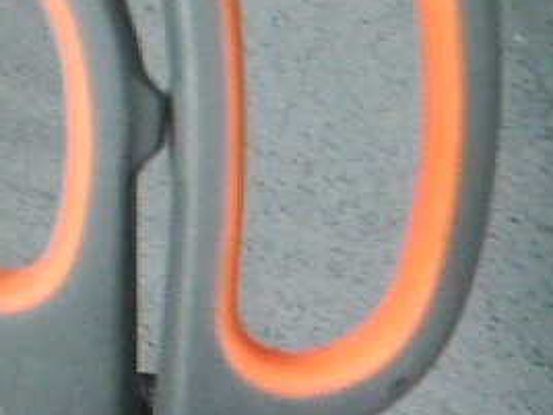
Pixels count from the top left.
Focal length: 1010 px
Compared with point (378, 172), is point (527, 310) closer to the camera? Return JSON.
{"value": true}
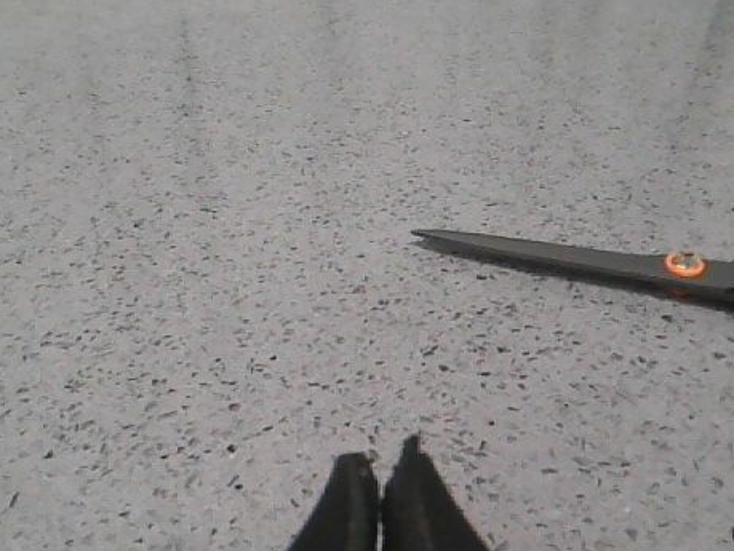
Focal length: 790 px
Compared with point (143, 291), is point (418, 200) closer to the camera? Return JSON.
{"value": false}
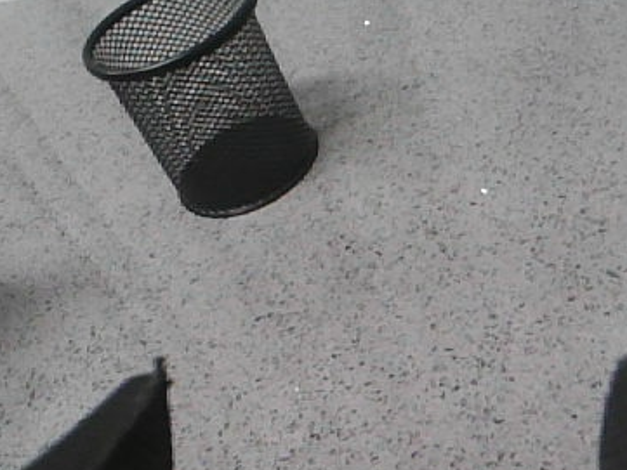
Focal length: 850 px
Compared with point (612, 9), is point (389, 391) closer to the camera? Return JSON.
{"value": true}
